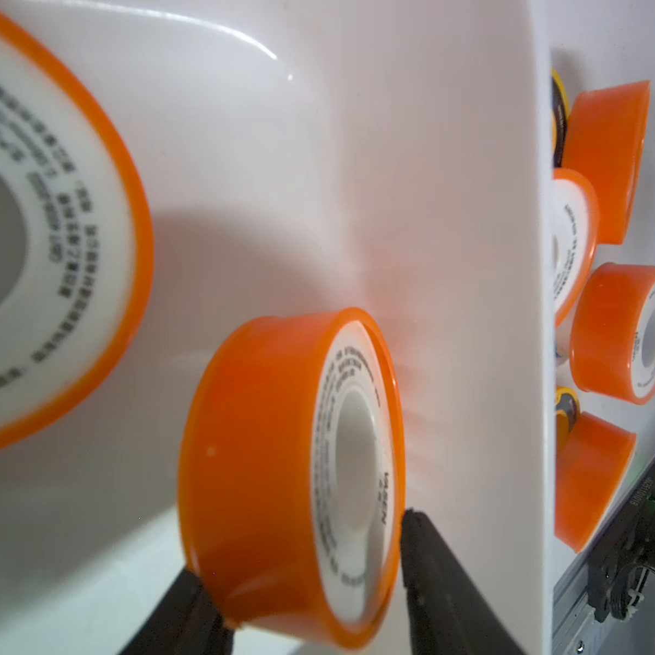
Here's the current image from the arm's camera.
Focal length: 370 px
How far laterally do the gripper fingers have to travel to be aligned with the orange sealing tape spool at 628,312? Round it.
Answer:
Estimate: 0.14 metres right.
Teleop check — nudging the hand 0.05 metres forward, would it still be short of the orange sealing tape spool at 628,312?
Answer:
Yes.
